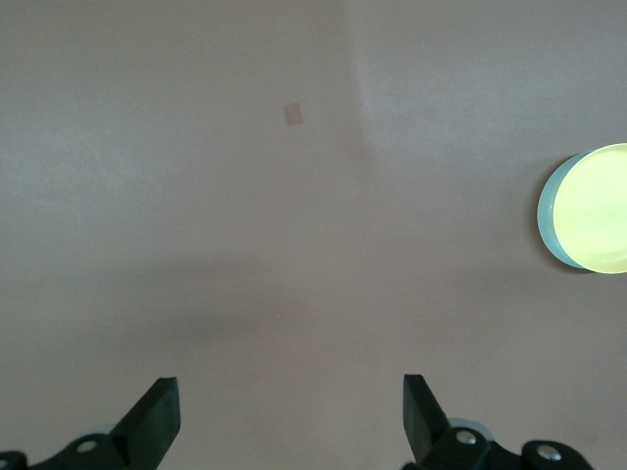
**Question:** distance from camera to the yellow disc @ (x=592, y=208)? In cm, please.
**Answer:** Around 54.8 centimeters.

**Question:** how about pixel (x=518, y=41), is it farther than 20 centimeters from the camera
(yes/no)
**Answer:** Yes.

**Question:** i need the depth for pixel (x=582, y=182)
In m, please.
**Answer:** Around 0.543 meters.

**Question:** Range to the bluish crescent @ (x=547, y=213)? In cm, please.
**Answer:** Around 55.3 centimeters.

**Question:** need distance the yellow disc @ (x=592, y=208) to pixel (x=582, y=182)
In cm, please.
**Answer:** Around 4.1 centimeters.

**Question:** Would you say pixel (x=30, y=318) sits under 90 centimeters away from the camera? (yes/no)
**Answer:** Yes.

